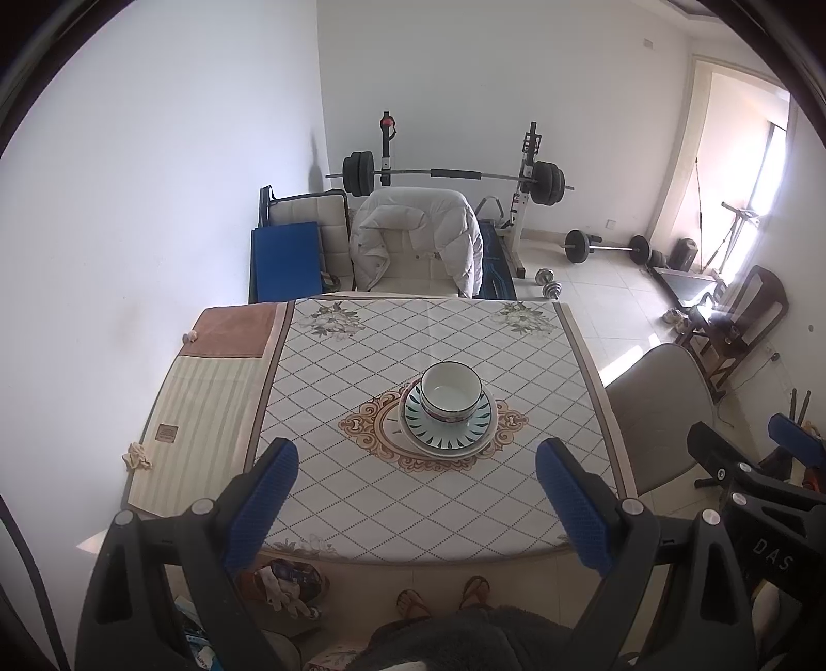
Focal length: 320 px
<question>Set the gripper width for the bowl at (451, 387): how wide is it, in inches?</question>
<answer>4.1 in</answer>
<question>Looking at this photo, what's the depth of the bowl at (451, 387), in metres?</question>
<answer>0.555 m</answer>
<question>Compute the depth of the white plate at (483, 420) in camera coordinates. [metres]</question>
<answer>0.580 m</answer>
